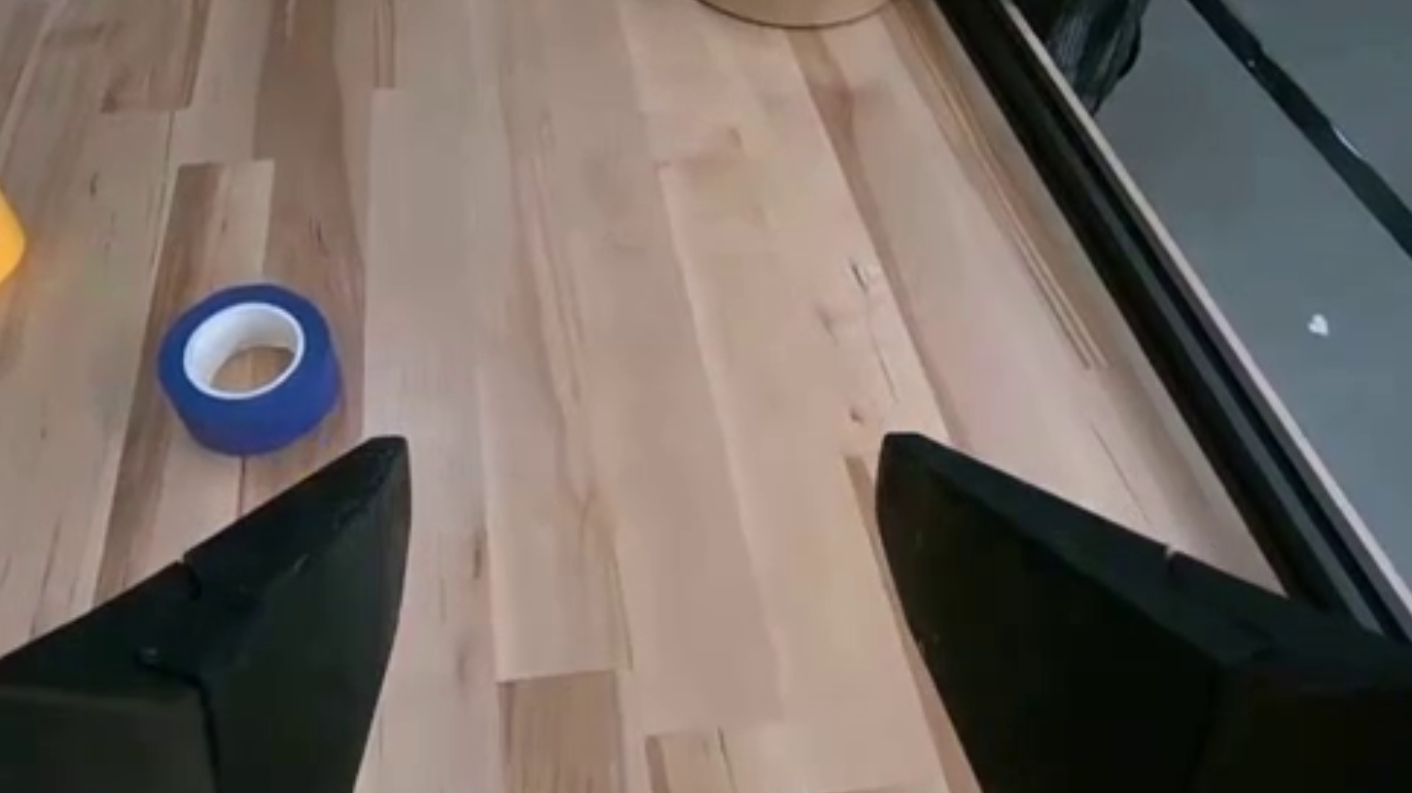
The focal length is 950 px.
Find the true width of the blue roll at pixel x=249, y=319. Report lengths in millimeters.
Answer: Probably around 62 millimeters.
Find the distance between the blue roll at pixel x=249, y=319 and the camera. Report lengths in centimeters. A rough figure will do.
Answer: It's roughly 37 centimeters from the lens.
